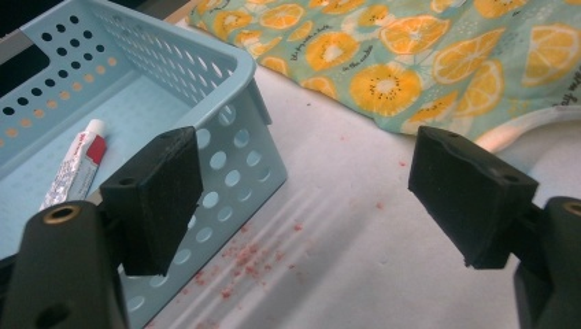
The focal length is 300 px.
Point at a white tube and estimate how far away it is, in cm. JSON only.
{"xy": [80, 166], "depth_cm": 22.7}
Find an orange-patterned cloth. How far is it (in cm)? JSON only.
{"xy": [456, 65], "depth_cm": 19.0}
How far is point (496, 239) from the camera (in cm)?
7.5
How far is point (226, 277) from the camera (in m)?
0.159
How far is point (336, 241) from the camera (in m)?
0.153
